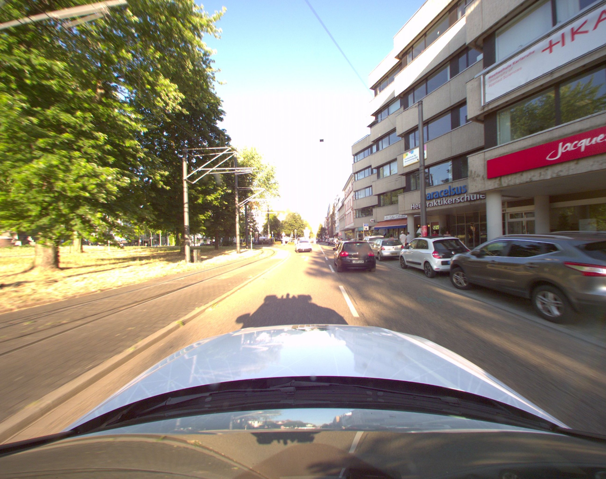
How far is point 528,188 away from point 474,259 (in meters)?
9.04

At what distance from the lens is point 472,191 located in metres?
11.9

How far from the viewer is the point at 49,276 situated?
27.3 feet

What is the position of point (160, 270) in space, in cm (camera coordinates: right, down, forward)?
(-695, 153, 1077)

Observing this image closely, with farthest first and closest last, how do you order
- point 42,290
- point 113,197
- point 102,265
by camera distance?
point 102,265
point 113,197
point 42,290

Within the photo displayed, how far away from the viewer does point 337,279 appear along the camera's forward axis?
28.4 feet

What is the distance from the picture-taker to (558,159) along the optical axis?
8894 millimetres

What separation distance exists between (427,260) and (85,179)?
41.0 feet

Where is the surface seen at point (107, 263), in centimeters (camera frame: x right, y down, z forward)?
(-1148, 146, 1302)

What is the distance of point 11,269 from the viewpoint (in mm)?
10544

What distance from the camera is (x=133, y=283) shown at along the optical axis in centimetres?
828

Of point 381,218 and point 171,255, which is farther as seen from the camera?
point 381,218

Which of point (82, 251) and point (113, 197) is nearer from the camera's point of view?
point (113, 197)

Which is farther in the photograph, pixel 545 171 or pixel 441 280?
pixel 545 171

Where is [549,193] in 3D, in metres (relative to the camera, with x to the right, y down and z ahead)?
(13.94, -2.53, 13.06)

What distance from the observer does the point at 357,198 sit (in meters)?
48.8

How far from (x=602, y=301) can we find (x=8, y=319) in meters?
10.8

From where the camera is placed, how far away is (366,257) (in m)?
9.69

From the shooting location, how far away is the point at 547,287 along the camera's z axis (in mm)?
4176

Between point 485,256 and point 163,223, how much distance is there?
18.5 m

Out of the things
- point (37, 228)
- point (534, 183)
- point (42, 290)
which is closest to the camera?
point (42, 290)

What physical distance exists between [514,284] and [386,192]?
28349 mm

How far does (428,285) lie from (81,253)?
24527 mm
